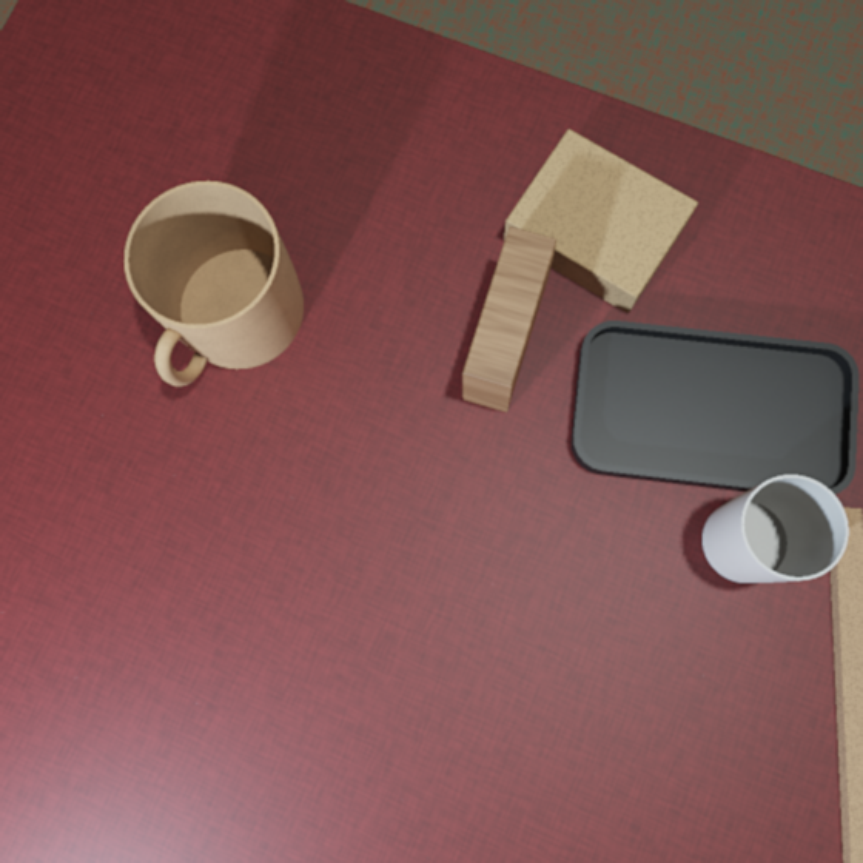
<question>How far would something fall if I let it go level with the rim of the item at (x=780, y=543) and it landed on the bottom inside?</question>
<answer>9.7cm.</answer>
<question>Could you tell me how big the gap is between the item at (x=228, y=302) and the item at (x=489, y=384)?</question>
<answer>13.0cm.</answer>
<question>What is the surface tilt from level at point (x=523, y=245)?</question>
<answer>0°.</answer>
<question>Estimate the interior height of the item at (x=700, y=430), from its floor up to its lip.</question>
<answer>1.4cm.</answer>
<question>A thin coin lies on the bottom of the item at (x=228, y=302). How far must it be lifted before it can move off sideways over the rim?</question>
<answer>10.2cm.</answer>
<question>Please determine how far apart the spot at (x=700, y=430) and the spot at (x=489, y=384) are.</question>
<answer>16.4cm.</answer>
